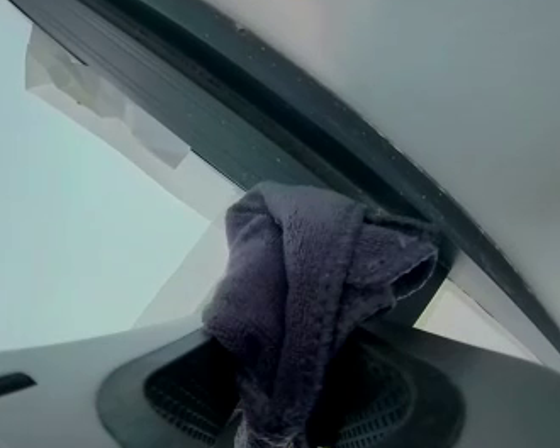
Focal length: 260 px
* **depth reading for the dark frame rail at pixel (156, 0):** 4 inches
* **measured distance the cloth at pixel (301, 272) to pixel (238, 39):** 4 inches
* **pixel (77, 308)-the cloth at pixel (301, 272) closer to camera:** the cloth at pixel (301, 272)
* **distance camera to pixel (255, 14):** 4 inches
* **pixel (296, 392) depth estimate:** 3 inches
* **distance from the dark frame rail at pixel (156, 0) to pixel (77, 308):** 17 inches
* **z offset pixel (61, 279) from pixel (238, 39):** 8 inches
